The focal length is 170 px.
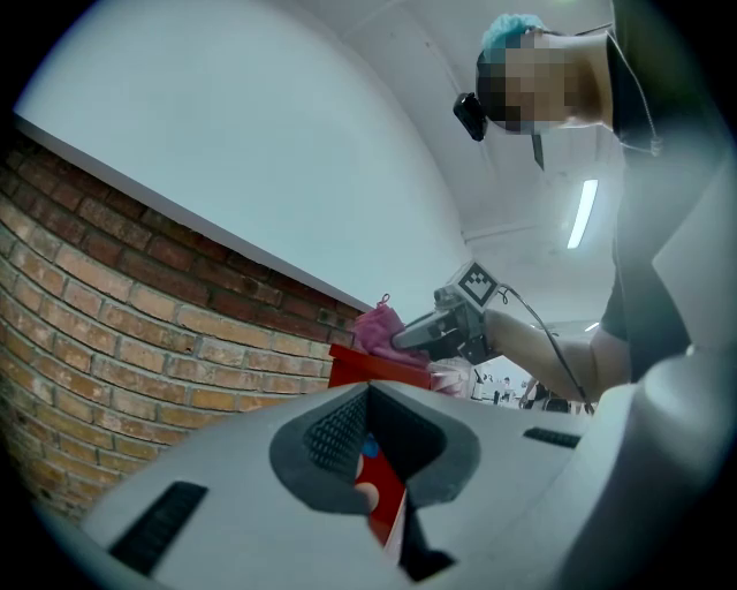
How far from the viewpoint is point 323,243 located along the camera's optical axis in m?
0.416

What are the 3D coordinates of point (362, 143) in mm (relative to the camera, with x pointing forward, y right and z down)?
(558, -28, -593)

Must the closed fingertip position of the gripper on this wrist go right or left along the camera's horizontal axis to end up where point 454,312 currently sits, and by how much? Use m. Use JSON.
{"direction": "right", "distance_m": 0.121}

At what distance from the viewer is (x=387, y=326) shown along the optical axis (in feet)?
0.886

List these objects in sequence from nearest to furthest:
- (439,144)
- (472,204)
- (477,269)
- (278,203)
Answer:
(477,269)
(278,203)
(439,144)
(472,204)

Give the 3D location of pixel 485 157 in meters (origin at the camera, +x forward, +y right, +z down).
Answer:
(1.306, 1.187, -1.402)

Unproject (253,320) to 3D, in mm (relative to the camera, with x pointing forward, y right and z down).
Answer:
(393, -294, 68)

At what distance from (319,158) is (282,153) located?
0.118m

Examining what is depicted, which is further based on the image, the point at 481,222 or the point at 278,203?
the point at 481,222

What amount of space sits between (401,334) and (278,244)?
0.294 metres

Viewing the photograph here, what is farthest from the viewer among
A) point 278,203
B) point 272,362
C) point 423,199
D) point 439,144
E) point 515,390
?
point 515,390

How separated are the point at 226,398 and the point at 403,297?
686 millimetres

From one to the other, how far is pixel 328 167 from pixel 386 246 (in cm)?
33.5

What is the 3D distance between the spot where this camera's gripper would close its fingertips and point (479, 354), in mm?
217

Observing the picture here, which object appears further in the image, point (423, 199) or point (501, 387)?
point (501, 387)

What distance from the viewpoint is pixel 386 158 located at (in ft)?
2.287

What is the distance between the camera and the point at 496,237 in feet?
6.598

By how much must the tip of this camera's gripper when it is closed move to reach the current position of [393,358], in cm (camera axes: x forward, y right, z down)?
(15.4, 3.0, 5.0)

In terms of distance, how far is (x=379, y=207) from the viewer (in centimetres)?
62.4

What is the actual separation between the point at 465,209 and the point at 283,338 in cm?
246.8

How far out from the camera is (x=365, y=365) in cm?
26.0

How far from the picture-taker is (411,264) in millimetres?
815

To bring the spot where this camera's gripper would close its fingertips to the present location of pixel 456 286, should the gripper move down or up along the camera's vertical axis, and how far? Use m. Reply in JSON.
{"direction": "up", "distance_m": 0.064}

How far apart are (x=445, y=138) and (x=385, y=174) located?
1321 mm

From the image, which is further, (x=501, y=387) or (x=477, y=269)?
(x=501, y=387)

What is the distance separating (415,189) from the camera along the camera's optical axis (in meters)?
0.950

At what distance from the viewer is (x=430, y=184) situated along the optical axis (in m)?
1.222
